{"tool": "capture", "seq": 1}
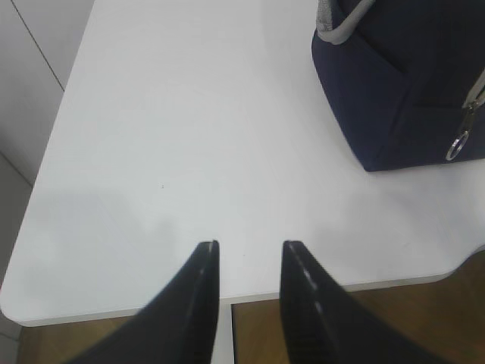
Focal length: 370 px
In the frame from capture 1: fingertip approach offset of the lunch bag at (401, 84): 21.4 cm.
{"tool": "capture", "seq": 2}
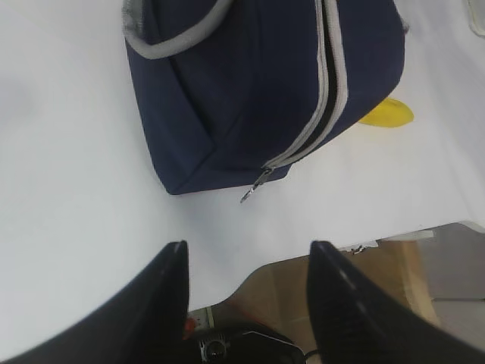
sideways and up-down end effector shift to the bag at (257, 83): Right: 0.6 cm, then up: 4.2 cm.
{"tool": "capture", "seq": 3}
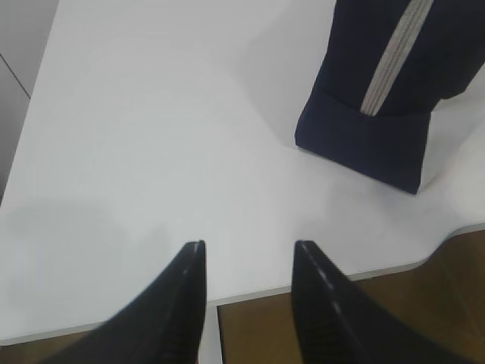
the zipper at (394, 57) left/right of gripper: Right.
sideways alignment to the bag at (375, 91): Right: 10.8 cm.
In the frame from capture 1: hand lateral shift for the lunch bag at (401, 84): Right: 12.7 cm.
